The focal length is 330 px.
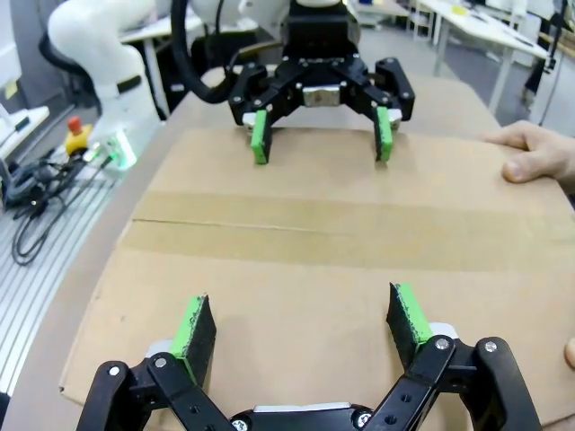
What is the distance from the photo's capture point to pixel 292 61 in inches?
10.35

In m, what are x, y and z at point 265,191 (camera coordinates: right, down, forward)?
(-0.014, -0.020, 0.208)

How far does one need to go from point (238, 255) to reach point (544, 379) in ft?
0.569

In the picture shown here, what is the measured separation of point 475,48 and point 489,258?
517.2 cm

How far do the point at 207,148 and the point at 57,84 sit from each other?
3.429 metres

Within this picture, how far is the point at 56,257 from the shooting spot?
493 millimetres

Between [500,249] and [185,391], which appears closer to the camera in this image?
[185,391]

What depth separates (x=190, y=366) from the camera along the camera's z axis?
0.325 feet

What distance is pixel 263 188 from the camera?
211 millimetres

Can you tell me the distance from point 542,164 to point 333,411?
271 mm

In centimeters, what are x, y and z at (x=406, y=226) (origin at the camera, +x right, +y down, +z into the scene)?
(7.0, 0.2, 18.3)

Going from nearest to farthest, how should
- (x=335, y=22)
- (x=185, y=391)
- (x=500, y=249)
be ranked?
(x=185, y=391) < (x=500, y=249) < (x=335, y=22)

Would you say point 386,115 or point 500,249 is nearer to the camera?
point 500,249

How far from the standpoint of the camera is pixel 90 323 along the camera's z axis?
14.3cm

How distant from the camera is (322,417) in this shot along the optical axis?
0.077 metres

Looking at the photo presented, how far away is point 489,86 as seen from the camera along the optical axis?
2700 mm

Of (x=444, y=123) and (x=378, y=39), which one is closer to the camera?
(x=444, y=123)

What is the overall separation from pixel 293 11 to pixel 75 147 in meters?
0.690

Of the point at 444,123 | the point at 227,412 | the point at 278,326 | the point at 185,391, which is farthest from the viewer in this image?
the point at 444,123

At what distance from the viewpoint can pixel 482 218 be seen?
18.5 cm

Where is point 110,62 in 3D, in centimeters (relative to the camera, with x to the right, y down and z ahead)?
(-32.1, -29.2, 48.1)

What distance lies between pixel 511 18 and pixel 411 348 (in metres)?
5.102

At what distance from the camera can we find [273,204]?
20.0 cm
